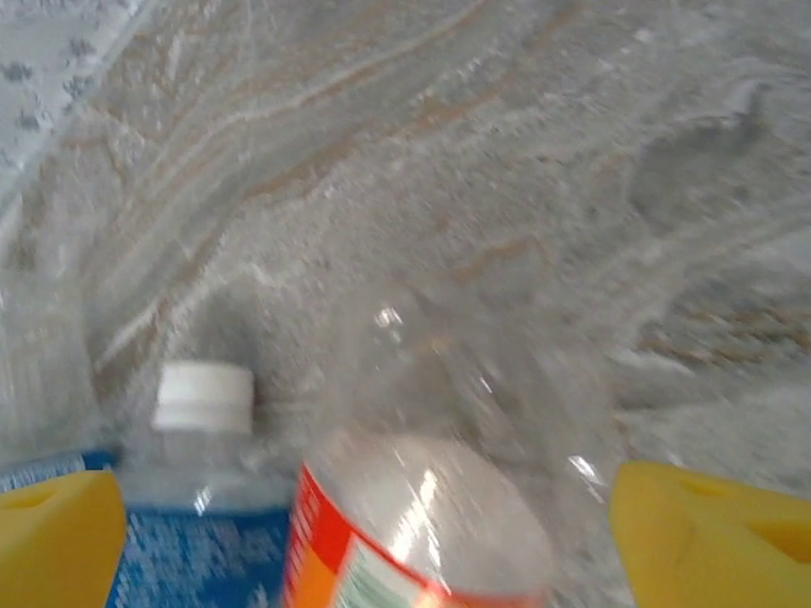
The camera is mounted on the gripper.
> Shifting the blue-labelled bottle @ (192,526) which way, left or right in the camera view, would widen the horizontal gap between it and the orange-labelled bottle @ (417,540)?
Left
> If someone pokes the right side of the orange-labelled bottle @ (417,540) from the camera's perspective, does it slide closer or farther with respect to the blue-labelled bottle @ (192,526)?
Closer
